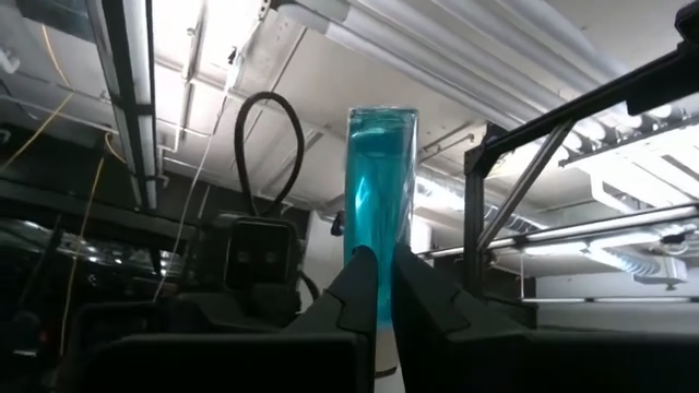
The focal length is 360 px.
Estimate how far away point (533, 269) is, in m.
5.800
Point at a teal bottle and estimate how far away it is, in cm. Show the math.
Pixel: (382, 134)
Opposite edges: (345, 215), (410, 218)
Size in the image = √((410 - 345)² + (218 - 215)²) = 65 px
Actual size ≈ 1.9 cm
Depth = focal length · actual size / size in the image = 360 · 1.9 / 65 = 10.5 cm
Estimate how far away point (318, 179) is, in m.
4.615
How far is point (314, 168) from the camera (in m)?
4.305
